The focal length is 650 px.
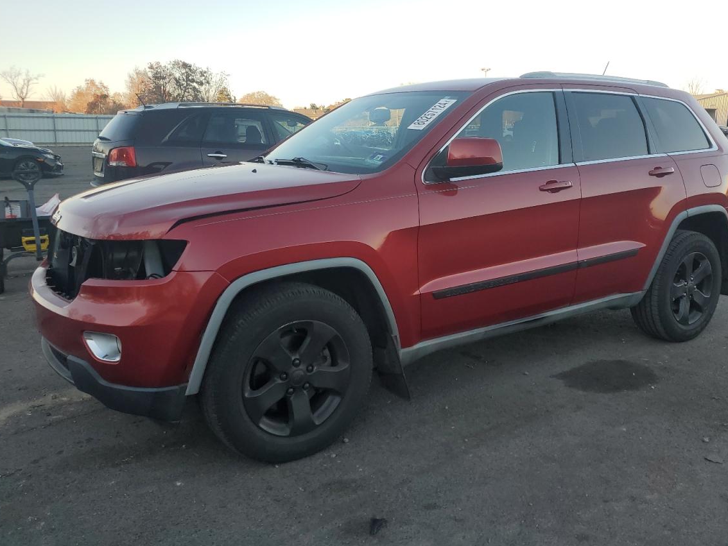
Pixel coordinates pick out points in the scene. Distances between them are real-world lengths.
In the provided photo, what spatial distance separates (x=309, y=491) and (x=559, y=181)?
2282 mm

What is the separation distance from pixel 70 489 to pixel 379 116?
104 inches

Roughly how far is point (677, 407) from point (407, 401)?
1573mm

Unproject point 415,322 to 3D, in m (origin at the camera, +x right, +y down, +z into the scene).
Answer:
(0.27, 0.26, 3.43)

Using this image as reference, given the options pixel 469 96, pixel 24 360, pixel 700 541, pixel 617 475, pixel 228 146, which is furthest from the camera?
pixel 228 146

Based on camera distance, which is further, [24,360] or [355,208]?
[24,360]

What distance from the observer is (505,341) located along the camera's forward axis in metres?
4.91

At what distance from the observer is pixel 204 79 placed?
4948cm

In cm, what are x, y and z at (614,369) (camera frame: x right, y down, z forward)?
(167, 65, 433)

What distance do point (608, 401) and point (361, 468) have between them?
1.63 m

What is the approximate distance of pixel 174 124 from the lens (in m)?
7.95

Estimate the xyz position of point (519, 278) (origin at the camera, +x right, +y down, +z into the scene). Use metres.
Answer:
(0.90, 0.03, 3.75)

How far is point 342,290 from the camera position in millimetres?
3424

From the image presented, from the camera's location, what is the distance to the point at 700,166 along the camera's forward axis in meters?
4.65

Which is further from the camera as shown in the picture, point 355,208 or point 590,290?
point 590,290

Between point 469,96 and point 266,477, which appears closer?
point 266,477

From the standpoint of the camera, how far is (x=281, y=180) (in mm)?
3265

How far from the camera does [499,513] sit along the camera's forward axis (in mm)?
2774

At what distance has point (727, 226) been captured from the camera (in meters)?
4.84

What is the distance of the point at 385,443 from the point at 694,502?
1456 millimetres

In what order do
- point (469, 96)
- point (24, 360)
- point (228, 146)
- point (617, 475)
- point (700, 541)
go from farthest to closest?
1. point (228, 146)
2. point (24, 360)
3. point (469, 96)
4. point (617, 475)
5. point (700, 541)

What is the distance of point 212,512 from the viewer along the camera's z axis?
283cm

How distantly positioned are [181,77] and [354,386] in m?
49.5
